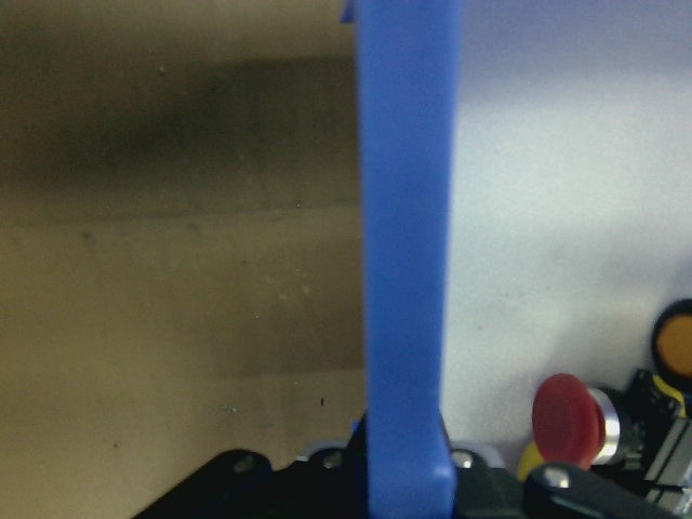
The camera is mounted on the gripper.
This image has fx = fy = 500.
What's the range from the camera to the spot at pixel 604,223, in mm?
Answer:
~288 millimetres.
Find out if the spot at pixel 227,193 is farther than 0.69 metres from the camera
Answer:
No.
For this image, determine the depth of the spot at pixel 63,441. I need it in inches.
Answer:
~12.8 inches.
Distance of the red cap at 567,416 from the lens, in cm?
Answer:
~28.7 centimetres.
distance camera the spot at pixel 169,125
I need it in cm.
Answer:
~26.4 centimetres.
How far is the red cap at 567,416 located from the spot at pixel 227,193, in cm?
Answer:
~23.1 centimetres.
